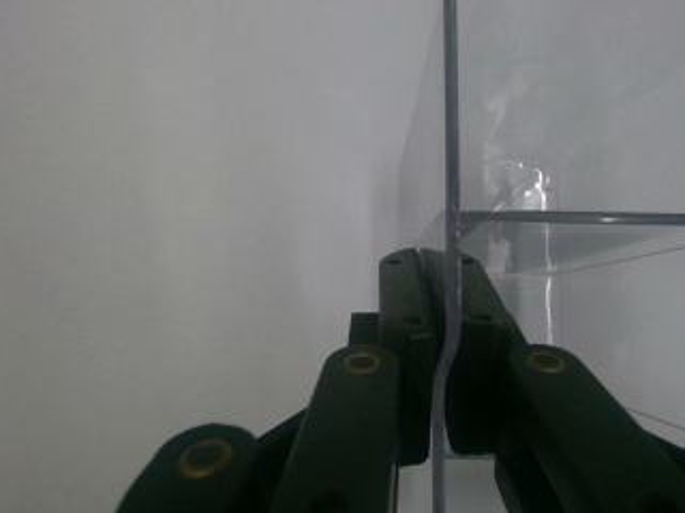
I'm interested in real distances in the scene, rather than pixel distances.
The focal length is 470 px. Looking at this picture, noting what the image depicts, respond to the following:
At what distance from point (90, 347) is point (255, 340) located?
2.26 inches

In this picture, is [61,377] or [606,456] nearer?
[606,456]

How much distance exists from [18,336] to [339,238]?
11.8cm

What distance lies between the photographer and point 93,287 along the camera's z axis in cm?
17.4

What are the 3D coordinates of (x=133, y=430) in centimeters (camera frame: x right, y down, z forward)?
(-7.3, 6.1, 16.8)

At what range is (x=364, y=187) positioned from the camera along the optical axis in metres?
0.18

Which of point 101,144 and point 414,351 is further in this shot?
point 101,144

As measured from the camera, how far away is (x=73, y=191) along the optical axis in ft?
0.58

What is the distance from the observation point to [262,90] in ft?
0.62

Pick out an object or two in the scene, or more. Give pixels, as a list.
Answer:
- clear box wall (448, 129)

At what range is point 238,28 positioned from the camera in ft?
0.63

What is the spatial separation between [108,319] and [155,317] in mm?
16

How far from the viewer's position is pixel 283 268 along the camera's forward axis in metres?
0.18

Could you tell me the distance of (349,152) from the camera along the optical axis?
0.614ft

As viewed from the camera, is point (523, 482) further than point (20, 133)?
No

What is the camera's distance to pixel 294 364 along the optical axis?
17.4 centimetres

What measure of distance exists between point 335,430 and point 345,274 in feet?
0.41

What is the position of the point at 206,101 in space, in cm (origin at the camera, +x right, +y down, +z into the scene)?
(-5.3, -6.1, 18.6)
